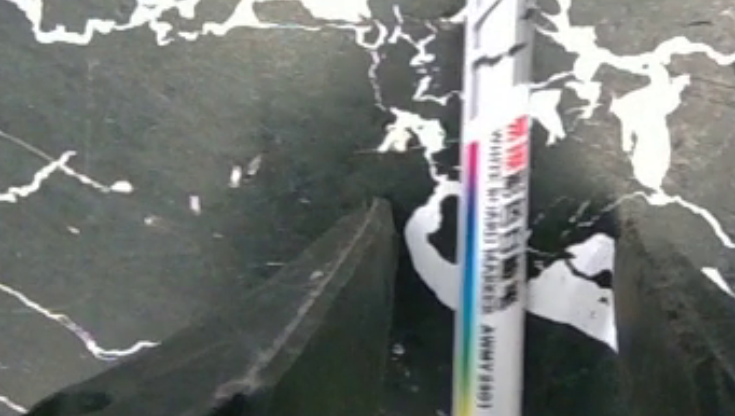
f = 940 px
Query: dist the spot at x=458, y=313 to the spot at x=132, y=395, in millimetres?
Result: Around 72 millimeters, point to point.
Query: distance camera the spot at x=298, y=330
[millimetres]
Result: I'd say 100 millimeters.
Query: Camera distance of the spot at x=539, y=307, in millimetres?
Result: Depth: 154 millimeters.
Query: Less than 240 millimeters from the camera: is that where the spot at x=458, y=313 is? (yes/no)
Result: Yes
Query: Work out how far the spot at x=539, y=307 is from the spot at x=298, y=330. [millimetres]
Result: That's roughly 65 millimeters.
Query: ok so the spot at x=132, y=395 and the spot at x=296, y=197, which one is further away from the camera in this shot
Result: Probably the spot at x=296, y=197.
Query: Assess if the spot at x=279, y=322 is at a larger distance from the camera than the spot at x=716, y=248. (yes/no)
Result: No
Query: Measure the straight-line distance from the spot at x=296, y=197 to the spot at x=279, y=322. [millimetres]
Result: About 53 millimeters, straight-line.
